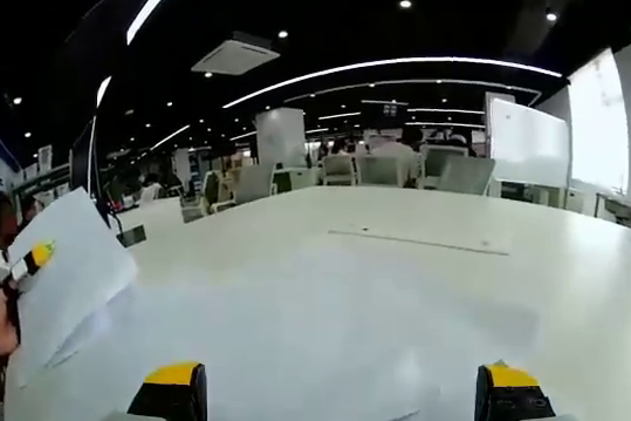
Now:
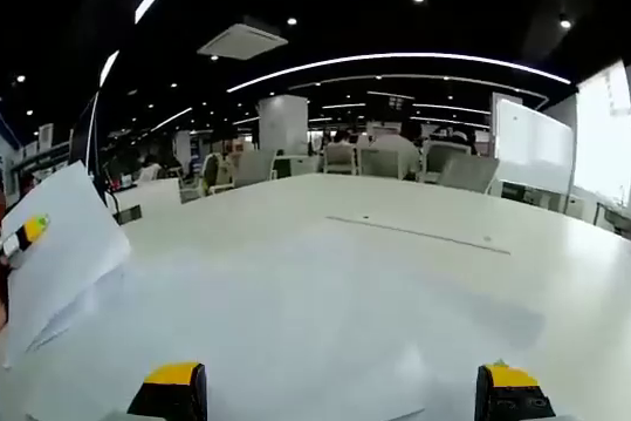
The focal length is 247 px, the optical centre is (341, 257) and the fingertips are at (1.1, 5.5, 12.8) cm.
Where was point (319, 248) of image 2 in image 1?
[319, 262]
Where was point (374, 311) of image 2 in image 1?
[372, 320]
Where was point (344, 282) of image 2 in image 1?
[344, 294]
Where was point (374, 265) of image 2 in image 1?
[372, 276]
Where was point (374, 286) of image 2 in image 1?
[372, 297]
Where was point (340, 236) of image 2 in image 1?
[339, 248]
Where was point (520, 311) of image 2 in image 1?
[518, 312]
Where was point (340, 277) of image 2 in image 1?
[339, 290]
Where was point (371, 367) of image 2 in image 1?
[370, 373]
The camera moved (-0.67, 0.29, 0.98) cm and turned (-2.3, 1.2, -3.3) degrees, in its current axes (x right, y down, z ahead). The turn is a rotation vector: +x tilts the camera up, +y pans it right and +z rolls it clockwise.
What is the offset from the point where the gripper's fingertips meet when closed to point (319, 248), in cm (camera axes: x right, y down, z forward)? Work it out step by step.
Same point in image 1: (319, 262)
Lens distortion: small
With the camera's turn undone = (319, 262) rotated by (2.3, -1.2, 3.3) degrees = (314, 251)
Parallax in x = 314 - 319 = -5 px, too small to triangulate
Depth ~ 29.2 cm
Right of the camera = (x - centre x) * depth / focal length = (319 - 341) * 29.2 / 247 = -2.6 cm
Down from the camera = (y - centre y) * depth / focal length = (248 - 257) * 29.2 / 247 = -1.1 cm
Offset = (right, down, depth) - fingertips = (-2.6, -1.1, 29.2) - (1.1, 5.5, 12.8) = (-3.7, -6.6, 16.4) cm
Would the fingertips close on that exact spot? no
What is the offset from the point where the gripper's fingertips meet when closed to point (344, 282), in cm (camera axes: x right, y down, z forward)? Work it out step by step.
Same point in image 1: (344, 294)
Lens distortion: small
With the camera's turn undone = (344, 294) rotated by (2.3, -1.2, 3.3) degrees = (337, 284)
Parallax in x = 337 - 344 = -7 px, too small to triangulate
Depth ~ 22.3 cm
Right of the camera = (x - centre x) * depth / focal length = (344 - 341) * 22.3 / 247 = 0.3 cm
Down from the camera = (y - centre y) * depth / focal length = (282 - 257) * 22.3 / 247 = 2.3 cm
Offset = (right, down, depth) - fingertips = (0.3, 2.3, 22.3) - (1.1, 5.5, 12.8) = (-0.8, -3.2, 9.5) cm
Would the fingertips close on that exact spot? no
